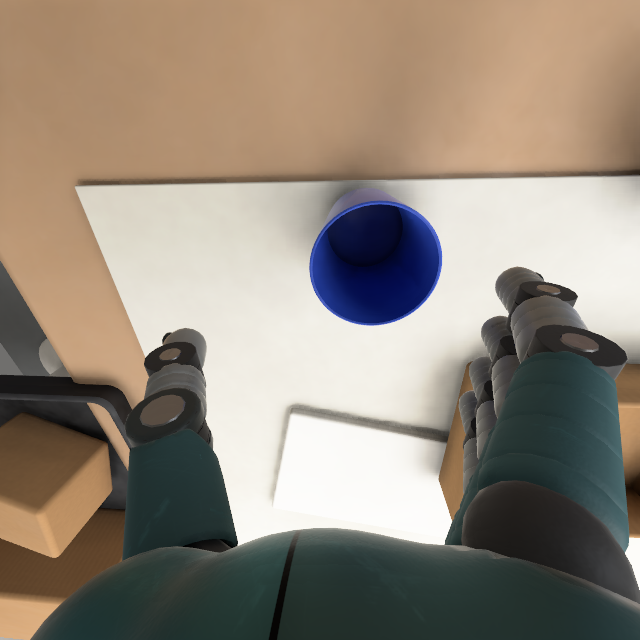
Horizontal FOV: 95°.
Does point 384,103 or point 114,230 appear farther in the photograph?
point 114,230

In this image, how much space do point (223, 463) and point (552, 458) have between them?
21.42 inches

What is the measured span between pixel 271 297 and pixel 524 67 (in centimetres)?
28.7

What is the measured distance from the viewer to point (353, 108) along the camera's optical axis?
0.784 ft

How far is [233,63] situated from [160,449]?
28.3 centimetres

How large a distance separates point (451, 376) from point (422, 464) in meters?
0.162

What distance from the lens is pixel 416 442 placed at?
41.1 cm

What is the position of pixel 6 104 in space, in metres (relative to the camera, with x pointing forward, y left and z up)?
(0.255, 0.276, 0.190)

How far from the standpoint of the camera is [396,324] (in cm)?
33.3

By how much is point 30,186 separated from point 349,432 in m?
0.458

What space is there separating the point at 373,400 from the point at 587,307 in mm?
259

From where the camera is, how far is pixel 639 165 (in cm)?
24.5

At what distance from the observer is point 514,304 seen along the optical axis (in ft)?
0.333

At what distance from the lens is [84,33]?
227 mm

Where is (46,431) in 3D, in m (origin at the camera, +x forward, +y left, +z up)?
(0.479, 0.452, -0.184)

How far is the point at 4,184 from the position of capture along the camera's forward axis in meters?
0.291

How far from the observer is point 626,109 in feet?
0.745

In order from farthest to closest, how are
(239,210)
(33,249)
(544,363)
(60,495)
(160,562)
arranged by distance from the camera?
1. (60,495)
2. (33,249)
3. (239,210)
4. (544,363)
5. (160,562)

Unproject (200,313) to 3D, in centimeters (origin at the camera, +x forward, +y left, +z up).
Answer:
(34.4, 14.2, 0.8)

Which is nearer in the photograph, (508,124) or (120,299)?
(508,124)

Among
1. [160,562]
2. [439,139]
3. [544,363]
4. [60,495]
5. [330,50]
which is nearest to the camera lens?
[160,562]

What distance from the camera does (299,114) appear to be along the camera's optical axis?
0.800 ft

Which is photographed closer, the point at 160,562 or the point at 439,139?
the point at 160,562
